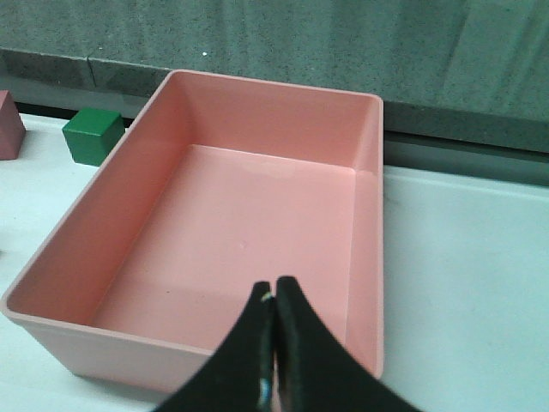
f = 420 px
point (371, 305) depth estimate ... 12 in.
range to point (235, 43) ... 22 in.
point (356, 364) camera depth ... 3 in.
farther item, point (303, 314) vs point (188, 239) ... Point (188, 239).
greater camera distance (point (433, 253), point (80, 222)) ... Point (433, 253).
